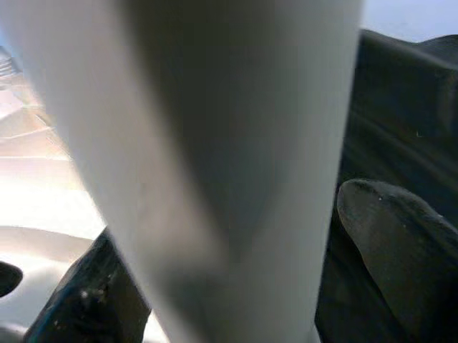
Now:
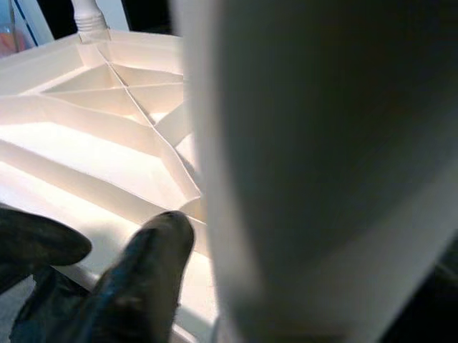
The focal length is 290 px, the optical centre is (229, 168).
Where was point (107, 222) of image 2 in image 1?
[44, 269]
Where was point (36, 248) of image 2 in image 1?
out of view
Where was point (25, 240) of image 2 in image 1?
out of view
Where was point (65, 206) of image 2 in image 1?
out of view
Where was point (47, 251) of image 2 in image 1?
out of view
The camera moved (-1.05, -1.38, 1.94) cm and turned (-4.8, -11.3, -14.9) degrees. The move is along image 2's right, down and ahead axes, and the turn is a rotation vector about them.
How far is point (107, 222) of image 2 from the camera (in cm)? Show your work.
In image 1: (44, 269)
Lens distortion: small
Corrected for the turn = (44, 269) rotated by (4.8, 11.3, 14.9) degrees = (104, 196)
Disparity in y = 196 - 222 = -26 px
Pixels from centre = 196 - 168 = 28 px
Depth = (focal length * move down - pixels from centre * move ahead) / disparity = (290 * (-1.38) - 28 * 1.94) / (-26) = (-400.2 - 54.32) / (-26) = -454.52 / (-26) = 17.5 cm
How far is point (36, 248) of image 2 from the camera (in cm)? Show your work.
In image 1: out of view, so can't triangulate
Estimated depth ~ 13.1 cm
